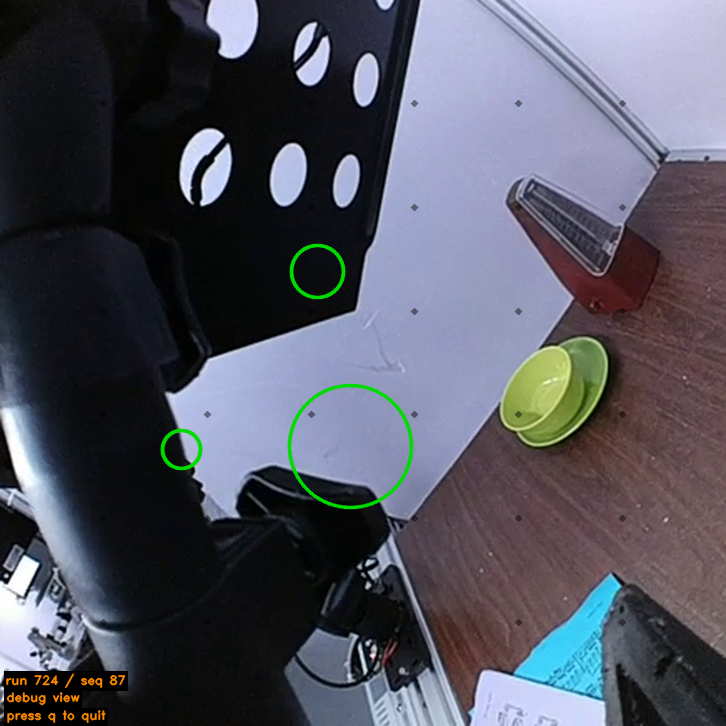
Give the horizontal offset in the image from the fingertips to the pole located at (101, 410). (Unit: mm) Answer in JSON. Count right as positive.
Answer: {"right_mm": -31}
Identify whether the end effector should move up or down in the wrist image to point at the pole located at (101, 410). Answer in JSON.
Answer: {"answer": "up"}
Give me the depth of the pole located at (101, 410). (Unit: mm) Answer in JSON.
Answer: {"answer_mm": 52}
